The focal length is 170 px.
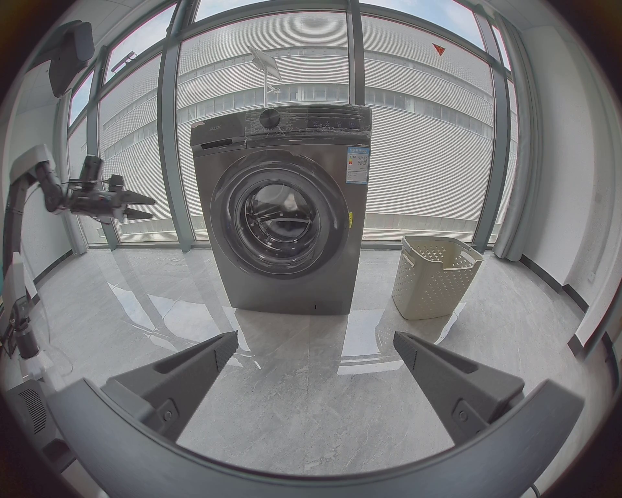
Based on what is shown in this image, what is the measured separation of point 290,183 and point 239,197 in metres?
0.182

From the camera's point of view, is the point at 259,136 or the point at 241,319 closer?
the point at 259,136

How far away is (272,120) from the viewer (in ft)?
1.312

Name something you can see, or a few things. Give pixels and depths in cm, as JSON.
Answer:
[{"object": "machine", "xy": [285, 214], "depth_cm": 57.7}]

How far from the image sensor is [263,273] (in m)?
0.661

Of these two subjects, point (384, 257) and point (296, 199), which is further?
point (384, 257)

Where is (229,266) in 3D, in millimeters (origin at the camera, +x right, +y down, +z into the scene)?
(-341, 77, 656)

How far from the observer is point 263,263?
0.643m

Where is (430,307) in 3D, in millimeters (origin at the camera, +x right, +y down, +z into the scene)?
(560, 280, 661)

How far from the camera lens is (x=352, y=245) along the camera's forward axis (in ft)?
1.916

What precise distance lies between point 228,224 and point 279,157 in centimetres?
29.5

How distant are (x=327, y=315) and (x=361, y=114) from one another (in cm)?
79.4

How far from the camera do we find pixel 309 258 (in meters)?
0.624

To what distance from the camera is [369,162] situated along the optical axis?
45.8cm

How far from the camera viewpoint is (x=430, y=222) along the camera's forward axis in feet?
4.368

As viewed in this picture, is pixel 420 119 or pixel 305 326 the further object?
pixel 420 119

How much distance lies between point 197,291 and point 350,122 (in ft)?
3.739

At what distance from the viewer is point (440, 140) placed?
982 millimetres
